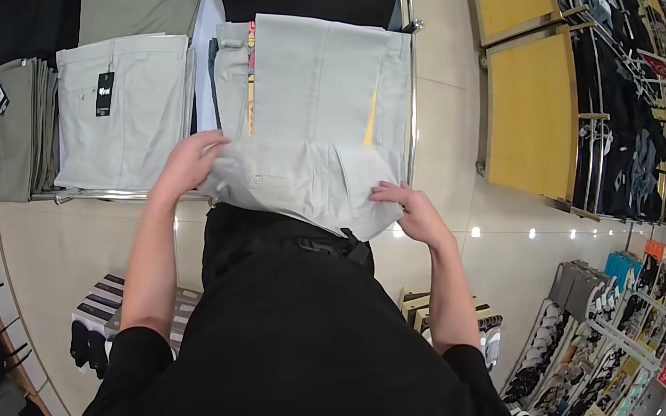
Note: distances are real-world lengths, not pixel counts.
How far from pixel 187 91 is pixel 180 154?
257mm

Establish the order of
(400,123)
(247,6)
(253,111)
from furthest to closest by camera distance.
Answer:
(400,123)
(253,111)
(247,6)

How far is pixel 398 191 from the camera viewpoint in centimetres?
45.8

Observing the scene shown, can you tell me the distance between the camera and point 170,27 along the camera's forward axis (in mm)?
474

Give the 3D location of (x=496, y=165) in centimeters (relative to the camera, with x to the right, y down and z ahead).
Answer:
(80.1, -20.1, 123.9)

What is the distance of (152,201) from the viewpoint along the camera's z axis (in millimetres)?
337

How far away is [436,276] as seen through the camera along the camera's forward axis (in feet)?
1.431

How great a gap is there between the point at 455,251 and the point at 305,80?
1.251 ft

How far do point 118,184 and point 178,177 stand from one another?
0.297m

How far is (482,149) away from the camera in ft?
4.490

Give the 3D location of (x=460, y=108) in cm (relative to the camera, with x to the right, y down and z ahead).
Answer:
(68.8, -51.7, 136.2)

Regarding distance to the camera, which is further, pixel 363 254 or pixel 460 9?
pixel 460 9

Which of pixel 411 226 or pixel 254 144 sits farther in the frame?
pixel 254 144

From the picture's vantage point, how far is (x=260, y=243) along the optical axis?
15.21 inches

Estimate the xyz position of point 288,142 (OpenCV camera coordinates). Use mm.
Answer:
(-82, -122, 528)

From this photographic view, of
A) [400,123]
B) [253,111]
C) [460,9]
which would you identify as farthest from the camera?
[460,9]

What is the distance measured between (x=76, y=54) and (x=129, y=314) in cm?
60.8

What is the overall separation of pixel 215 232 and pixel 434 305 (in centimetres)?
40.7

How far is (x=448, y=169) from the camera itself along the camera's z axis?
1409 mm

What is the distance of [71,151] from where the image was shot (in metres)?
0.471

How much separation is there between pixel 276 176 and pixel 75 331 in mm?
1218

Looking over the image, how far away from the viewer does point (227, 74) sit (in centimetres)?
46.6

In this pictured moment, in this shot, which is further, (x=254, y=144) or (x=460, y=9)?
(x=460, y=9)
